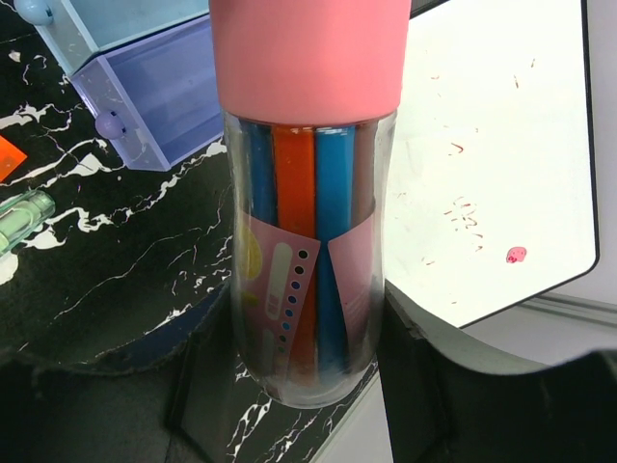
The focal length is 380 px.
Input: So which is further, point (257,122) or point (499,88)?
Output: point (499,88)
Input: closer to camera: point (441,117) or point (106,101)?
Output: point (106,101)
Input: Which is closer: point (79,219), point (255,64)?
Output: point (255,64)
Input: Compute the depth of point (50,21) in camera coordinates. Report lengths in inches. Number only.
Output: 9
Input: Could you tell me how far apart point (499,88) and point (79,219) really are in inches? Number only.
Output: 16
